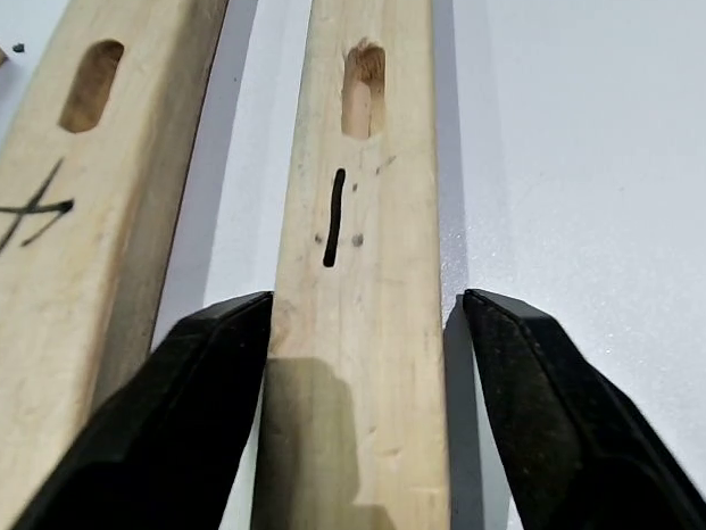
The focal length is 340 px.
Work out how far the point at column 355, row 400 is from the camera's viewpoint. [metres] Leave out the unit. 0.076
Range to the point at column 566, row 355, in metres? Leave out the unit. 0.061
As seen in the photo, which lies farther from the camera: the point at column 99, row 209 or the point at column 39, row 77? point at column 39, row 77
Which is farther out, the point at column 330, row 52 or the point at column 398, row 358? point at column 330, row 52
